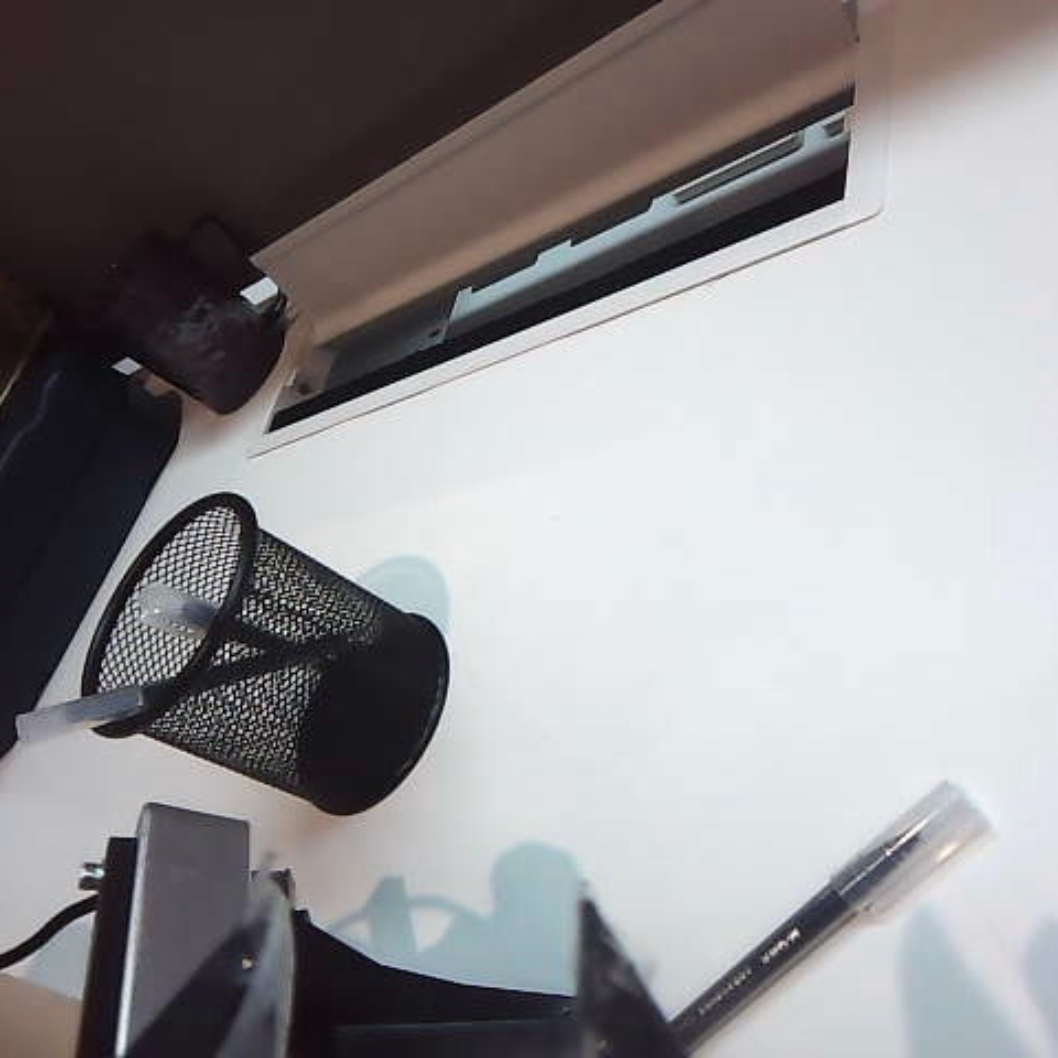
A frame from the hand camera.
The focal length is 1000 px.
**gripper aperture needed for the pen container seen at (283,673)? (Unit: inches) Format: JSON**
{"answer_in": 3.1}

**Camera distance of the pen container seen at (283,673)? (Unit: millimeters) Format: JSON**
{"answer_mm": 337}

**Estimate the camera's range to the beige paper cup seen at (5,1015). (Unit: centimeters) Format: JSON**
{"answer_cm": 39.0}

